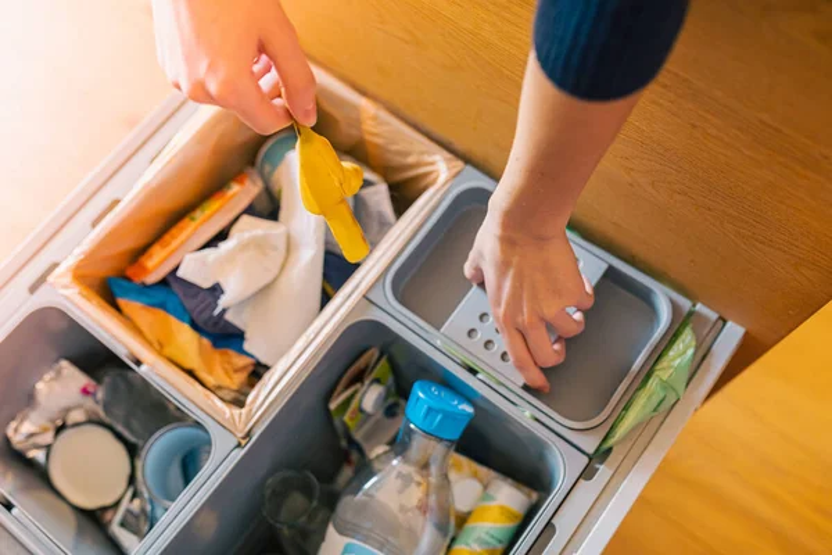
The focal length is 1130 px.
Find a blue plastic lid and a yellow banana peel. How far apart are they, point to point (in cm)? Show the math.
Blue plastic lid: at (438, 411), depth ≈ 86.2 cm
Yellow banana peel: at (330, 190), depth ≈ 84.7 cm
Offset in the image plane ≈ 18.6 cm
Depth offset = 86.2 - 84.7 = 1.5 cm
Total distance = √(offset in the image plane² + depth offset²) = √(18.6² + 1.5²) = 18.7 cm
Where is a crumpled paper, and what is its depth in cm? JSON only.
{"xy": [293, 280], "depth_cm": 95.7}
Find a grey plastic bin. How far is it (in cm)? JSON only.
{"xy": [590, 354], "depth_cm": 92.9}
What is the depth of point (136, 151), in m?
0.992
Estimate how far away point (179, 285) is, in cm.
96.1
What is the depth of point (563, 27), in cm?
61.1
